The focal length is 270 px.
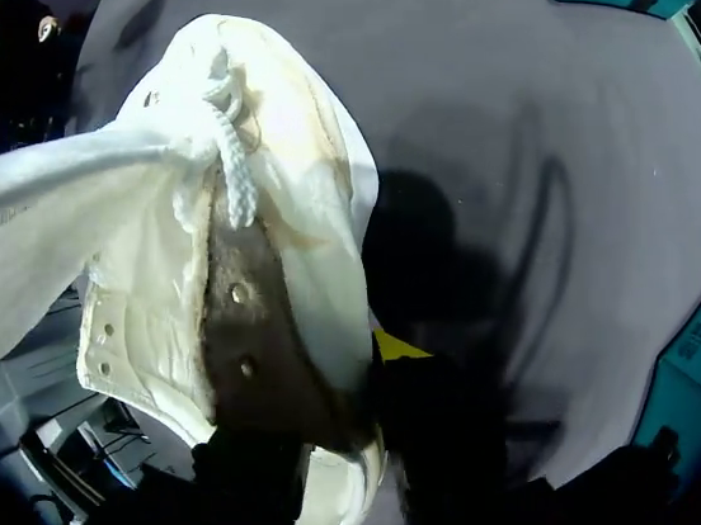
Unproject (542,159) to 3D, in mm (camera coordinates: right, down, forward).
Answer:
(109, -55, 115)

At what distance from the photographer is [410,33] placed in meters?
0.116

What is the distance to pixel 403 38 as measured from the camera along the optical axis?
0.385 feet

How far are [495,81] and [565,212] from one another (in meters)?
0.086

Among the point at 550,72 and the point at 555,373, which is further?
the point at 555,373

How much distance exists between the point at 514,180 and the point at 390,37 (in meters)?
0.112

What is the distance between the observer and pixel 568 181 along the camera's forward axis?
11.3 centimetres

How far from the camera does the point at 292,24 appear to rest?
12.7cm

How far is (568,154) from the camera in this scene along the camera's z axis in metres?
0.110

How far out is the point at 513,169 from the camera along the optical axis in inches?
4.72

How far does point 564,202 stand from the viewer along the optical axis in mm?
116

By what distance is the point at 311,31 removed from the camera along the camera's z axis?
12.6 centimetres

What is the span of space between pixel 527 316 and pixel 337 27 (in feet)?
0.703

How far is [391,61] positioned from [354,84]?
0.088 feet

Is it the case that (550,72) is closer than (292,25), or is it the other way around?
(550,72)

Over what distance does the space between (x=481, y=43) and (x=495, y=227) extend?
0.114 m

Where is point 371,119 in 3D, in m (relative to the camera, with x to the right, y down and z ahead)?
(0.012, -0.077, 0.131)

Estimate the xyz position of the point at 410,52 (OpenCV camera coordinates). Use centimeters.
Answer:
(3.6, -12.1, 11.9)

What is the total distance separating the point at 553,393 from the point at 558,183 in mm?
142

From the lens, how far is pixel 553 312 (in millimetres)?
127
